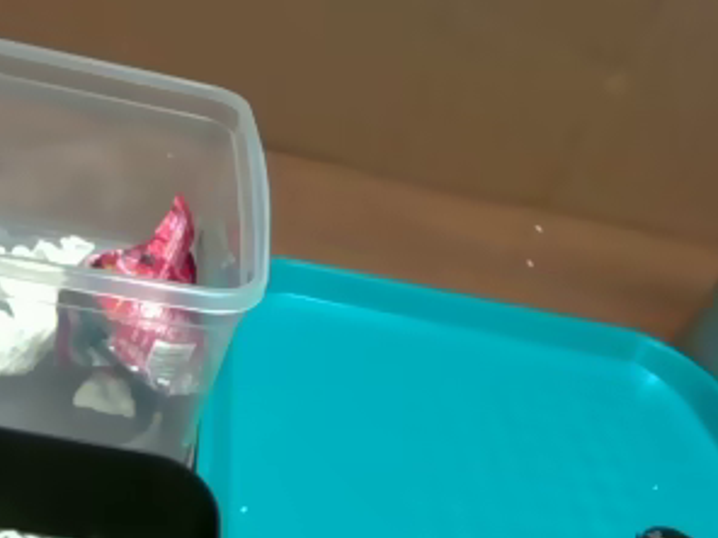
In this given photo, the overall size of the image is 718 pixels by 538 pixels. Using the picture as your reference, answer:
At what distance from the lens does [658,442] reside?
44.4cm

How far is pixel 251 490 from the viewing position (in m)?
0.318

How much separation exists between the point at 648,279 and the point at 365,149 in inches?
9.38

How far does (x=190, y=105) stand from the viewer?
0.383m

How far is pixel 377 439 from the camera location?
0.369 m

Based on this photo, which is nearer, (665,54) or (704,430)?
(704,430)

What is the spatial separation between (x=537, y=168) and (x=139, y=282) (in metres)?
0.485

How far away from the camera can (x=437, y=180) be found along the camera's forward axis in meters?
0.660

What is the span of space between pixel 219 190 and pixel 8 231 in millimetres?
117

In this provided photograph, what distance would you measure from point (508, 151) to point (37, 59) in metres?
0.400

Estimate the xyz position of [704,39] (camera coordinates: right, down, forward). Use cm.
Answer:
(25.5, -17.1, 63.0)

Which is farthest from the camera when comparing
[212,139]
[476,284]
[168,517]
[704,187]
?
[704,187]

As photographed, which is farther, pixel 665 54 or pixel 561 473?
pixel 665 54

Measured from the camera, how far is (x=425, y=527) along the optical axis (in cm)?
33.4

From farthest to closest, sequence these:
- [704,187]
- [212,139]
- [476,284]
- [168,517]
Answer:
1. [704,187]
2. [476,284]
3. [212,139]
4. [168,517]

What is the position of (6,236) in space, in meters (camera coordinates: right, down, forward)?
(-0.186, -0.017, 0.395)

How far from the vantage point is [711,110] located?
0.662 meters

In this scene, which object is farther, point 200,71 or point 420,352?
point 200,71

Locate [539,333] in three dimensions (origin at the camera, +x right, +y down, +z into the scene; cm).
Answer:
(10.6, 3.9, 49.1)

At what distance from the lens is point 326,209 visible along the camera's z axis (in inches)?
22.11

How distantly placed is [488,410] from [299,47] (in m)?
0.311

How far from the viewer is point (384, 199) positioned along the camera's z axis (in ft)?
1.998

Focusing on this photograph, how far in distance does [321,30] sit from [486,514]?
14.68 inches
